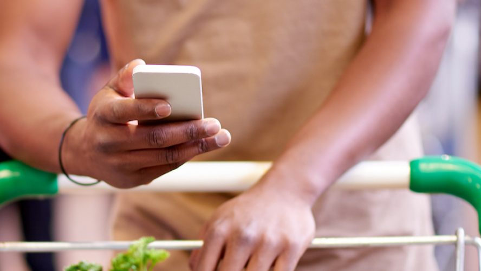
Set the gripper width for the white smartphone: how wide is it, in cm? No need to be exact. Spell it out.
Six centimetres.
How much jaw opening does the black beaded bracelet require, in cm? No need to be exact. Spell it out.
Five centimetres.
